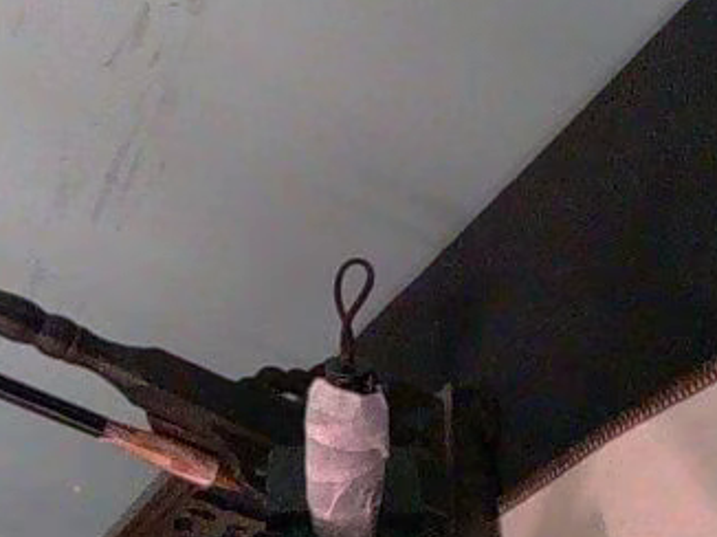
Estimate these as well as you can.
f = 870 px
Depth of the point at column 58, row 331 from the viewer? 25.1 centimetres.
Could you check which is nearer to the camera, the point at column 45, row 375 or the point at column 579, row 289? The point at column 579, row 289.
Depth check: which is nearer the camera, the point at column 495, row 3 or the point at column 49, row 412? The point at column 49, row 412.
What's the distance to the point at column 608, row 115 from the camera position? 35.3 centimetres.
Looking at this photo, what's the depth of the point at column 377, row 291? 47.4 centimetres.
Now find how far the point at column 495, row 3 is from the point at column 377, row 291. 18.0 centimetres.
